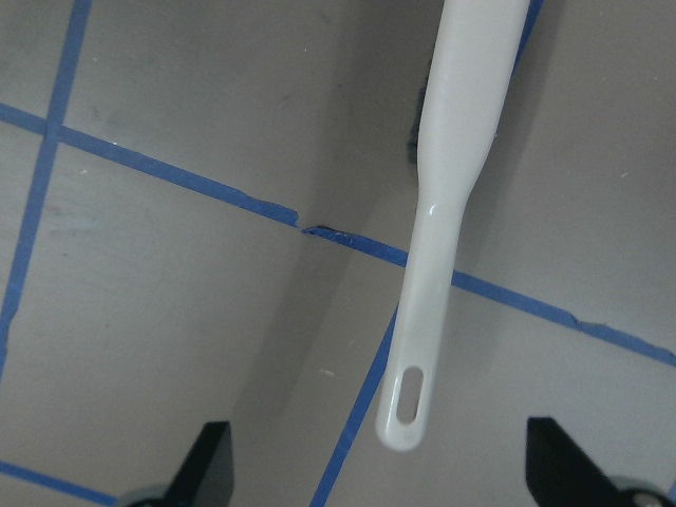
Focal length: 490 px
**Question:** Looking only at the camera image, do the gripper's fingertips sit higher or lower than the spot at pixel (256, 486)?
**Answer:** Higher.

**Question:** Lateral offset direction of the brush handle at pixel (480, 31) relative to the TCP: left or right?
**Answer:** Right.

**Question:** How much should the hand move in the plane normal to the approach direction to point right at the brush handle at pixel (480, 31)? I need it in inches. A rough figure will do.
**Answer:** Right 2 in, up 6 in.

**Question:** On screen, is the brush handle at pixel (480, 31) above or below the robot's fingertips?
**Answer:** Above.

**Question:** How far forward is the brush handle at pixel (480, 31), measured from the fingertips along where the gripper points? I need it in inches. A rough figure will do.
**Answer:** 3 in.

